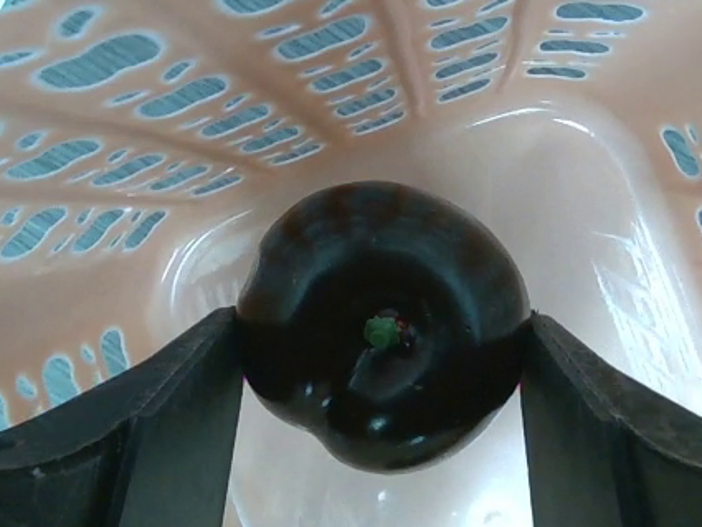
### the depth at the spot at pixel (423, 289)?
Around 4.8 in.

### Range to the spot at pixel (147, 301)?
Around 7.3 in.

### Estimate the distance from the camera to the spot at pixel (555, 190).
Around 7.0 in.

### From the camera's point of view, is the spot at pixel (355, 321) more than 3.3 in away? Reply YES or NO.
YES.

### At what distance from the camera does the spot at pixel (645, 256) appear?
Around 7.0 in.

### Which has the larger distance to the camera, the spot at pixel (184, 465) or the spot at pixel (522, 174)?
The spot at pixel (522, 174).

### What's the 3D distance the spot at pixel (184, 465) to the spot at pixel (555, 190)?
Around 4.8 in.

